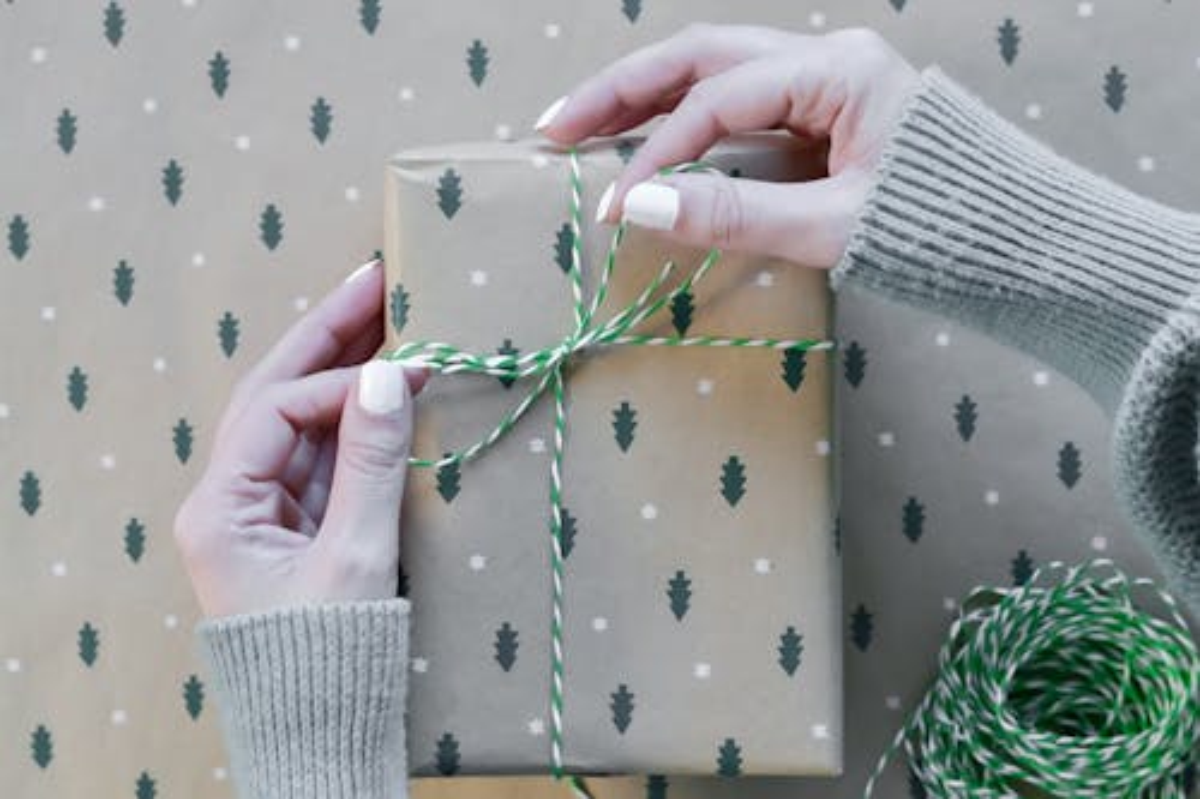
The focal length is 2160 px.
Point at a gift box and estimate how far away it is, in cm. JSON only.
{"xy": [634, 485], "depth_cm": 65.9}
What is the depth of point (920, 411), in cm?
75.0
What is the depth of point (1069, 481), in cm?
74.7
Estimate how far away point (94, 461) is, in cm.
77.2
